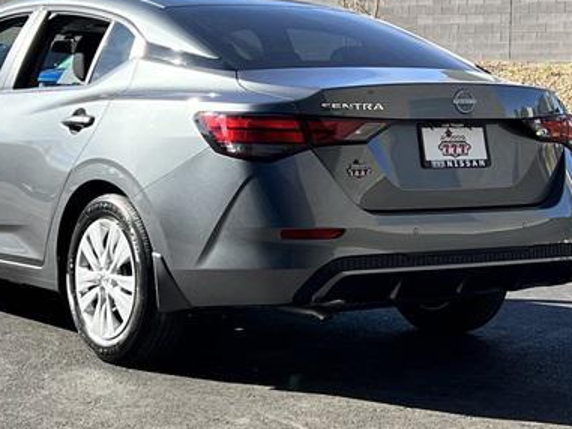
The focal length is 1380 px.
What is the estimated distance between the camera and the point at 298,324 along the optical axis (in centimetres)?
691

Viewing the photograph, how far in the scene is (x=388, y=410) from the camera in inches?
206

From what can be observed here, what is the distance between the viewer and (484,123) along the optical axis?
5589 mm

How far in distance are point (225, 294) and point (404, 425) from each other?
853 millimetres

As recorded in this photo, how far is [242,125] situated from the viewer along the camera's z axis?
205 inches

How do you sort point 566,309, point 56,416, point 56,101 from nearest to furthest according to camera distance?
point 56,416 → point 56,101 → point 566,309

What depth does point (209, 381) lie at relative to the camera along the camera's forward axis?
5612 mm

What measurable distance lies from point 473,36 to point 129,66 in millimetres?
28034

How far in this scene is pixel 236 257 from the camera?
5.23 m

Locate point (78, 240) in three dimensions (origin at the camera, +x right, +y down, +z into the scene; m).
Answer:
(-0.89, 0.11, 5.92)

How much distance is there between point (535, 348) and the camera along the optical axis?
639cm

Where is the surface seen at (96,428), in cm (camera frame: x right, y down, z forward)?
(-67, 76, 488)

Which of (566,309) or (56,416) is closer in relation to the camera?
(56,416)

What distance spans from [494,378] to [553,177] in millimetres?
876

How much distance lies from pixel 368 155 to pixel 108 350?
141cm

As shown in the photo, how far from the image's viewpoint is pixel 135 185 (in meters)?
5.54

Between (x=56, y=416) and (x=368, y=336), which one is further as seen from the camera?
(x=368, y=336)

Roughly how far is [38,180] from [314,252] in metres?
1.55

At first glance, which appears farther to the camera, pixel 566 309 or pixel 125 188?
pixel 566 309

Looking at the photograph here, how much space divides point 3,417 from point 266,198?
1256 mm

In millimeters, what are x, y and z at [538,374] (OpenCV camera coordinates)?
(1060, 673, 5879)

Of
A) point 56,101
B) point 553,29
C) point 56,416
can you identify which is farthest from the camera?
point 553,29

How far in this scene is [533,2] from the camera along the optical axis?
3218 cm
